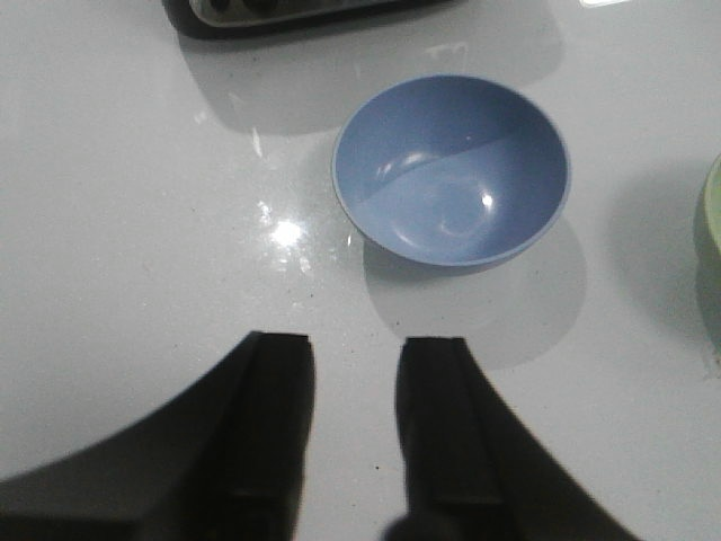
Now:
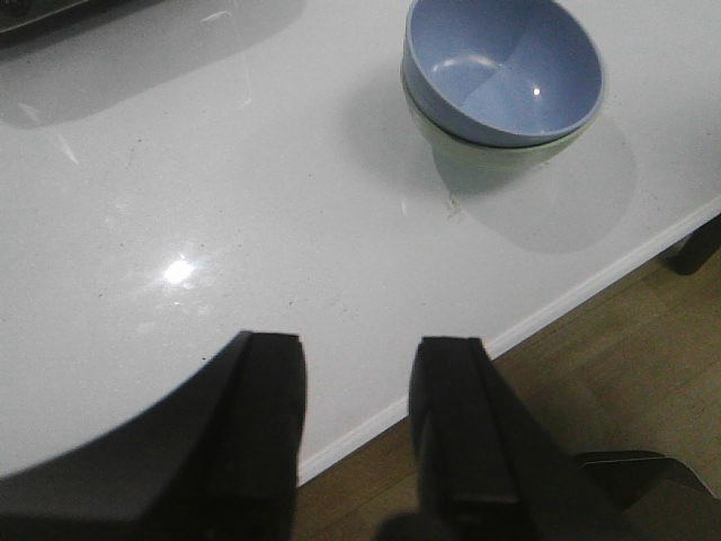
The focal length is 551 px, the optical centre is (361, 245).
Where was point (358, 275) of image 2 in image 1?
[580, 421]
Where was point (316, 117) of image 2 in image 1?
hidden
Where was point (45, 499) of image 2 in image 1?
on the gripper
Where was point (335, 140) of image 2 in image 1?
[575, 236]
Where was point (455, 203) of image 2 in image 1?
[718, 363]
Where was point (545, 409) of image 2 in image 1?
hidden
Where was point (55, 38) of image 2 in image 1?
[285, 39]
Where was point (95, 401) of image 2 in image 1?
hidden
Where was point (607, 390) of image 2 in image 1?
out of view
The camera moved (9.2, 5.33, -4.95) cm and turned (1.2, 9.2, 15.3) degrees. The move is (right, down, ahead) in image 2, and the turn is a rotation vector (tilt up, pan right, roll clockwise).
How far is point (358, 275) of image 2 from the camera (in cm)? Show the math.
Match in image 1: (580, 421)
Lens distortion: small
Corrected for the turn = (580, 421) rotated by (-1.2, -9.2, -15.3) degrees = (522, 374)
Disparity in x = 522 - 358 = 164 px
Pixels from centre = 522 - 361 = 161 px
Depth = (focal length * move right - pixels from centre * move ahead) / disparity = (551 * 9.2 - 161 * (-4.95)) / 164 = (5069.2 - (-796.95)) / 164 = 5866.15 / 164 = 35.8 cm
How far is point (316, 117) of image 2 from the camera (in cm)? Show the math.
Match in image 1: hidden, so can't triangulate
Depth ~ 42.6 cm
